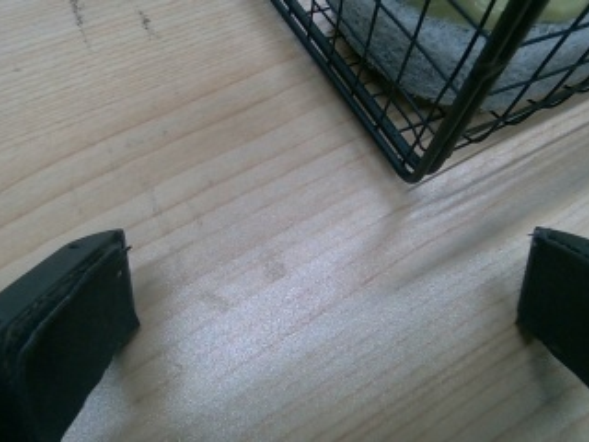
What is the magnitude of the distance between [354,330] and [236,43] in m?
0.102

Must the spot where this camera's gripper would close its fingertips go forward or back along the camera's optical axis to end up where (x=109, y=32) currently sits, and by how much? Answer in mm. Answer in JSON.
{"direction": "forward", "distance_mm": 25}

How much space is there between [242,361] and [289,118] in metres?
0.072

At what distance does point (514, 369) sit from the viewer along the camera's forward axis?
0.307ft

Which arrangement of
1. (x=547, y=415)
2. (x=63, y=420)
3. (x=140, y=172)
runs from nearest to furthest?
(x=63, y=420) < (x=547, y=415) < (x=140, y=172)

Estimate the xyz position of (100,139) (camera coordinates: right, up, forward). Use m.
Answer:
(-0.059, 0.025, 0.119)

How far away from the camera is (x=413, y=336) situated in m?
0.096

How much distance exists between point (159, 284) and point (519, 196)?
0.101 meters

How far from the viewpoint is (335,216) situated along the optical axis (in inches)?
4.33

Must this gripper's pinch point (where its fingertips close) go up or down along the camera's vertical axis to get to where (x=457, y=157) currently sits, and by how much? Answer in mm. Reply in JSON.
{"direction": "up", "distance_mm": 26}

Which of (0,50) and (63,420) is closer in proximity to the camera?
(63,420)

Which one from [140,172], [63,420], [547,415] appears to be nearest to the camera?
[63,420]

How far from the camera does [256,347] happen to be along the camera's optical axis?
0.095 metres

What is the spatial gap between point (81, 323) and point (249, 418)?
0.043 metres

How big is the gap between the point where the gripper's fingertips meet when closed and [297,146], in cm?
3.1

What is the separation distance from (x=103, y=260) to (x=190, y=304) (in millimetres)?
31

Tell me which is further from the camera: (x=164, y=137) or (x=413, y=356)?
(x=164, y=137)

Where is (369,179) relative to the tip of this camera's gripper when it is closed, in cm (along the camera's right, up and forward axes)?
(1.5, 1.9, 0.1)

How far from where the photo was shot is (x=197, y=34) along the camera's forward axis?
0.455ft

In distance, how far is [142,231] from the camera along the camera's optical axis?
0.107 metres

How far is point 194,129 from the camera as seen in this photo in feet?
0.398

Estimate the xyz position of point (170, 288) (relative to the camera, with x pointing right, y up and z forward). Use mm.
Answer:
(-32, -17, 101)

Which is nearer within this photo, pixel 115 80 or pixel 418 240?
pixel 418 240

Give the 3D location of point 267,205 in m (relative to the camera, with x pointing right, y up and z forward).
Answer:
(-0.007, 0.004, 0.111)

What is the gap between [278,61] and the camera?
13.4 centimetres

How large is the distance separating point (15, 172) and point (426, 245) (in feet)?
0.388

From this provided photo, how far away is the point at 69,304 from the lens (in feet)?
0.207
